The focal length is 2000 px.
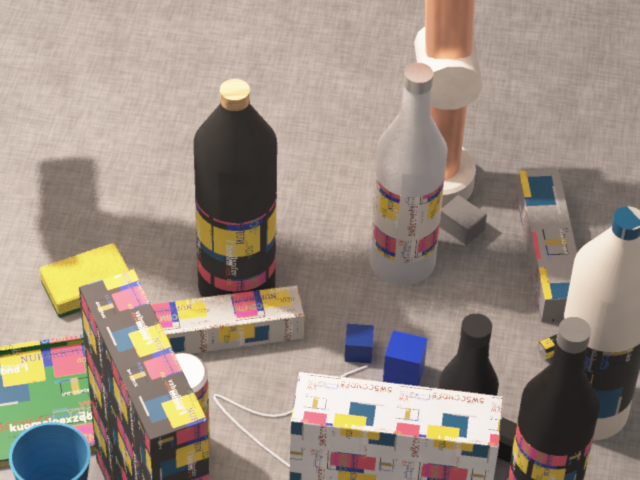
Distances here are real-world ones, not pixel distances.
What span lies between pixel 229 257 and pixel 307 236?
0.174 m

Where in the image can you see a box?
(547,238)

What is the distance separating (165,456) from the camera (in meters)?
1.807

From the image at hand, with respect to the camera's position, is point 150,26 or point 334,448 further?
point 150,26

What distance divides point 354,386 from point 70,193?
2.140ft

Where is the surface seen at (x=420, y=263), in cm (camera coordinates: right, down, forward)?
(11.3, 2.6, 225.6)

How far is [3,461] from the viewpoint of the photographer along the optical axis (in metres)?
2.098

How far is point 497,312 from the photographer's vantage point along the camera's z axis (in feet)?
7.403

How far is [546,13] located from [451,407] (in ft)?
2.966

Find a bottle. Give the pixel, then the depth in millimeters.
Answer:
(408, 186), 2152 millimeters

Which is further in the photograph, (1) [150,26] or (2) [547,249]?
(1) [150,26]

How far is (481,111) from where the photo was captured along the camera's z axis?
246.2cm

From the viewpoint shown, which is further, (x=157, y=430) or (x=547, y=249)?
(x=547, y=249)

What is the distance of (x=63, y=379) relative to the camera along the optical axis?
2.176 meters

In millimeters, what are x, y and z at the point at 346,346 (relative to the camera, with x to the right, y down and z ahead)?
(29, 116, 2185)

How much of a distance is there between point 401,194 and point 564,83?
42.3 cm

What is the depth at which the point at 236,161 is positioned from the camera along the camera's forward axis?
81.27 inches

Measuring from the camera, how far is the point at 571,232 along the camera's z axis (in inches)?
89.86

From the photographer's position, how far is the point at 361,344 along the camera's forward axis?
7.165ft
